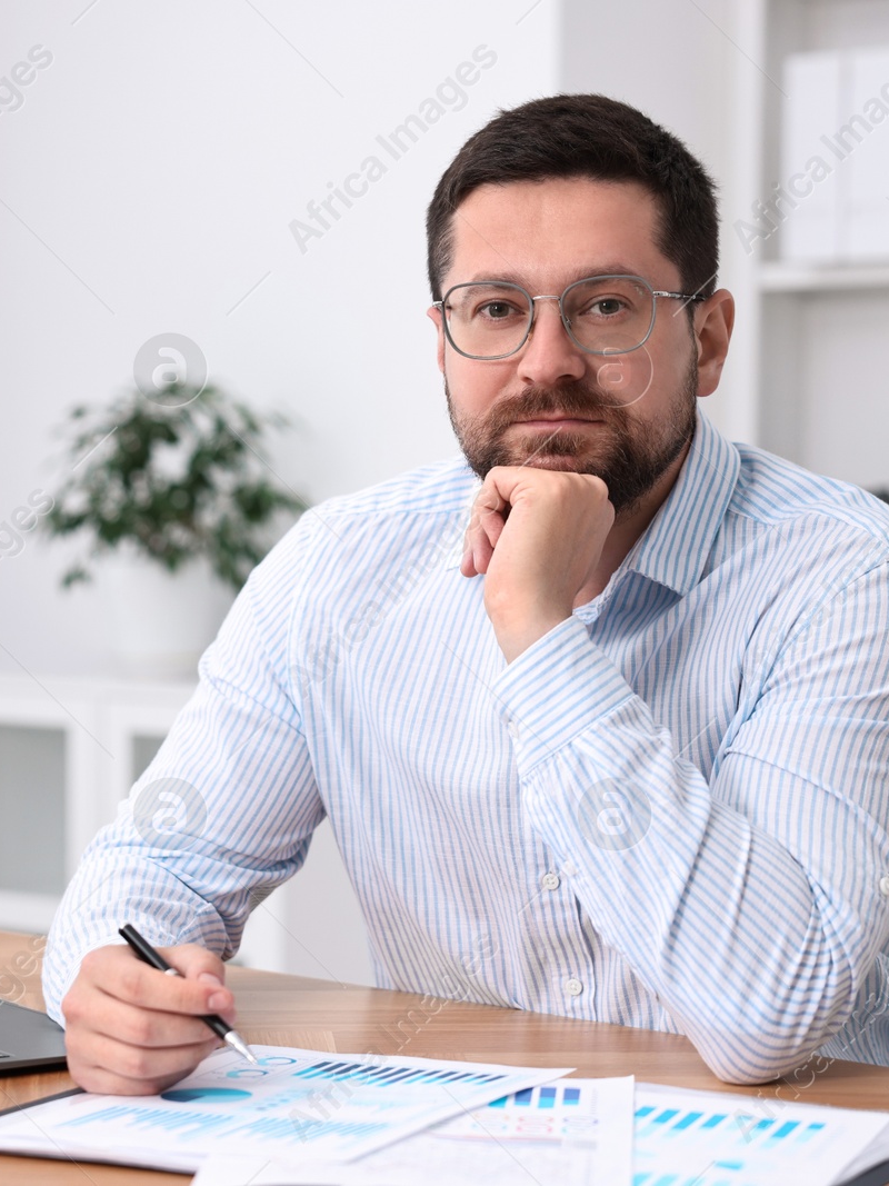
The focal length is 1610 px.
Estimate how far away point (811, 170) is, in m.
2.729
